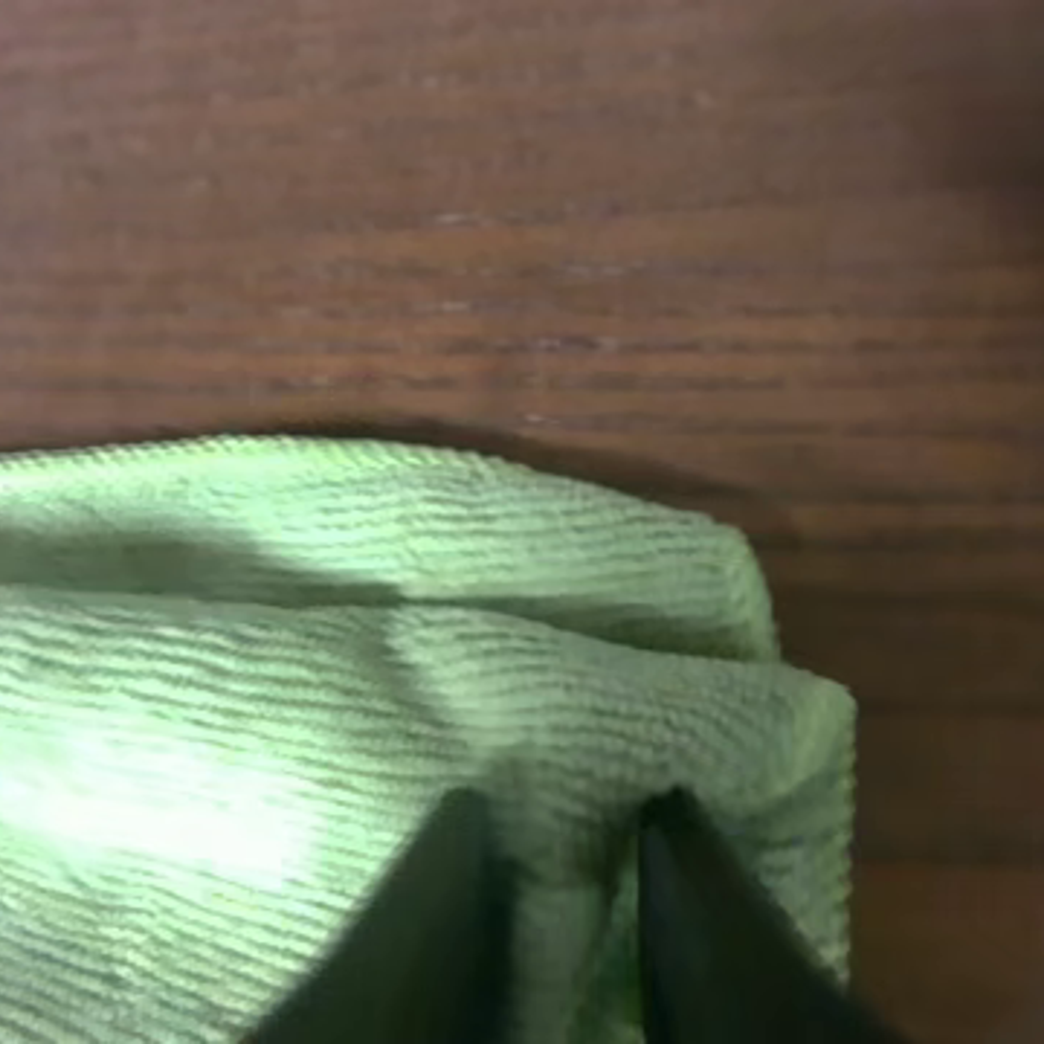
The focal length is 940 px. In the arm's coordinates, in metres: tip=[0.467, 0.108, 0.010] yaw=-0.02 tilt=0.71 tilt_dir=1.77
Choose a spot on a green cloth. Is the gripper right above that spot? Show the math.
Green cloth: at (73, 700)
Spot straight below the gripper: (549, 863)
Gap right in the picture ≈ -0.055 m
Gap up in the picture ≈ 0.016 m
Picture right, in the arm's axes = (cos(yaw), sin(yaw)) = (cos(-0.02), sin(-0.02)) = (1.000, -0.020)
Picture up, in the arm's axes = (-sin(yaw), cos(yaw)) = (0.020, 1.000)
Move = gap right * picture right + gap up * picture up = -0.055 * (1.000, -0.020) + 0.016 * (0.020, 1.000) = (-0.055, 0.017) m
Goal = tip + move = (0.467, 0.108) + (-0.055, 0.017) = (0.412, 0.125) m
Length of the move = sqrt((-0.055)^2 + 0.017^2) = 0.058 m
Lined up (within 0.02 m)? 0.058 >= 0.02, so no
